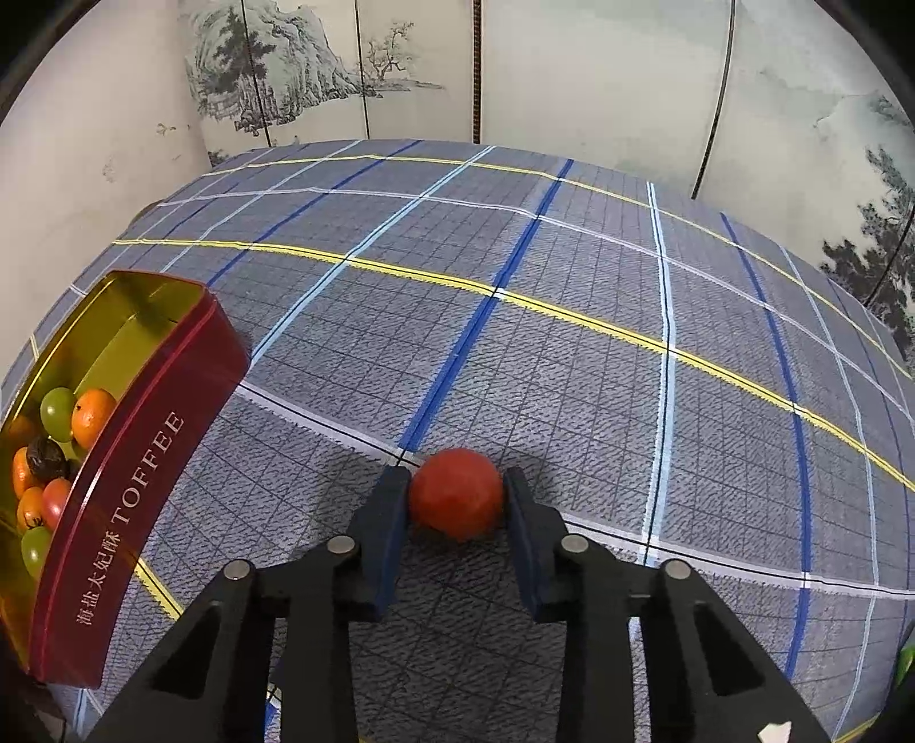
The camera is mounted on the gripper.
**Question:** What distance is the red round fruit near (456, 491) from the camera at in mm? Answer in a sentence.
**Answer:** The z-distance from the camera to the red round fruit near (456, 491) is 100 mm.

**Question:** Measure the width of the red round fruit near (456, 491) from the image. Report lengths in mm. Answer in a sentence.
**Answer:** Width-wise, the red round fruit near (456, 491) comes in at 29 mm.

